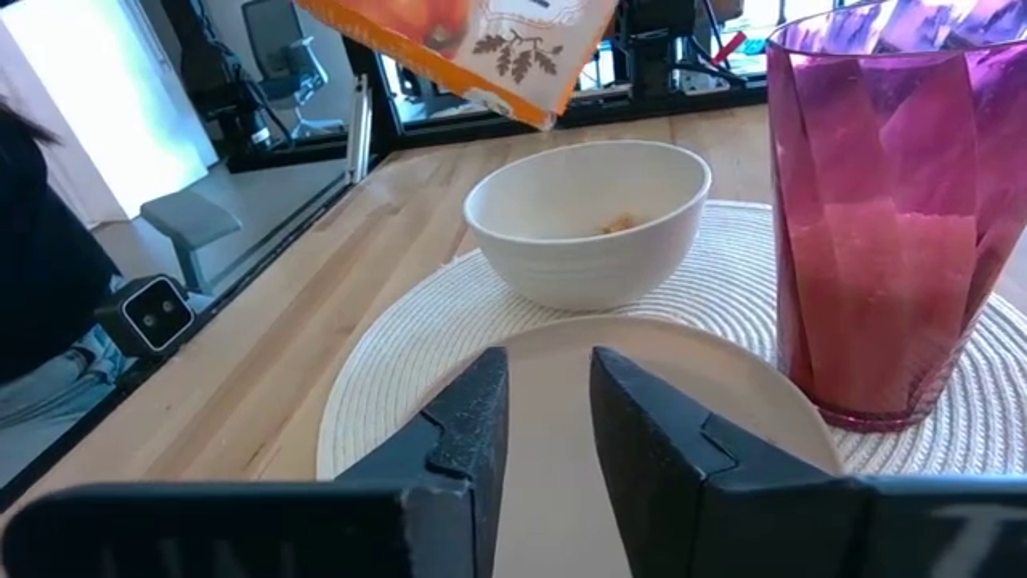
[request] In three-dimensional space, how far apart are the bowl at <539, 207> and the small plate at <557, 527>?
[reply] roughly 23.3 cm
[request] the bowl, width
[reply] I'd put it at 12.2 cm.
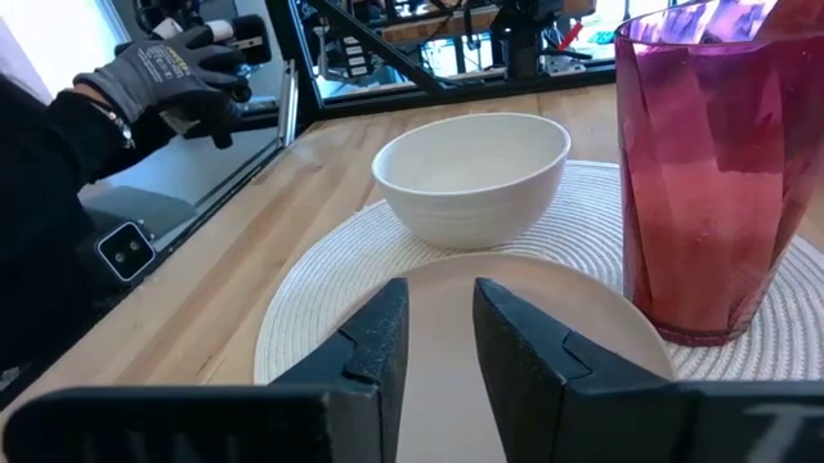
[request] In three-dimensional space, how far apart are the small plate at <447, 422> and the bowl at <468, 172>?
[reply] roughly 23.0 cm
